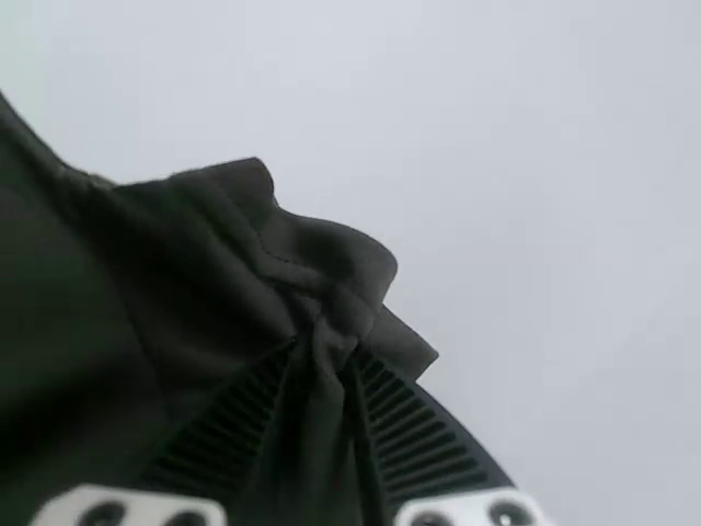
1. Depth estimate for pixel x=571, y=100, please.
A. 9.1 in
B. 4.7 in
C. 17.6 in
A. 9.1 in
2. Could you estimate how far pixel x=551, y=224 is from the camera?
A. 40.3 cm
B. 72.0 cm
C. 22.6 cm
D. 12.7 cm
C. 22.6 cm
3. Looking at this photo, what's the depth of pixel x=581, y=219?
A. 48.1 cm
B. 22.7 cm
B. 22.7 cm
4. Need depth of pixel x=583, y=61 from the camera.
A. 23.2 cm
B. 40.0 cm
A. 23.2 cm
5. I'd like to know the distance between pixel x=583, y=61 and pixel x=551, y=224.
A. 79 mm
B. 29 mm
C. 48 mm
A. 79 mm
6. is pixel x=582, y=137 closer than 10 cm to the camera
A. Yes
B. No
B. No
